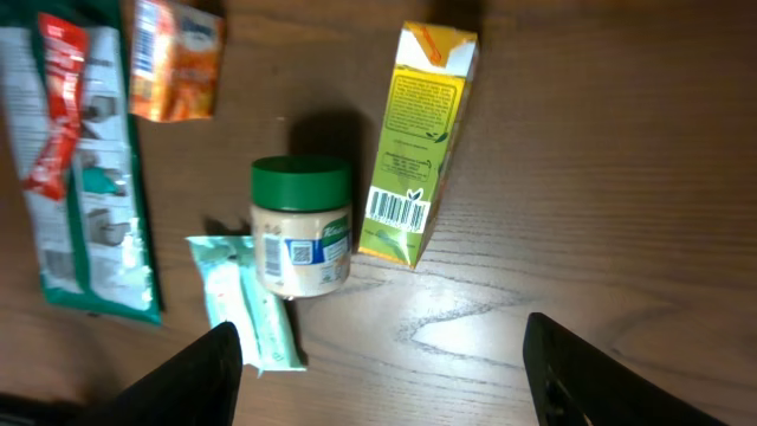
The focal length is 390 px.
### For the barcode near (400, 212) to have a larger x coordinate than the green packet near (240, 302), which way must the x-axis increase across the image: right or left?
a: right
b: left
a

### If you convert top-origin pixel y to y-up coordinates using y' = height - y, which has the larger y', the barcode or the green packet near (240, 302)?
a: the green packet
b: the barcode
b

### In a frame centered on the green packet near (240, 302) with image x pointing right, is the x coordinate of the barcode positive or negative?
a: negative
b: positive
b

### Suppose the image is mirrored top-to-bottom; is the barcode then positioned lower in it than the green packet near (240, 302)?
a: no
b: yes
b

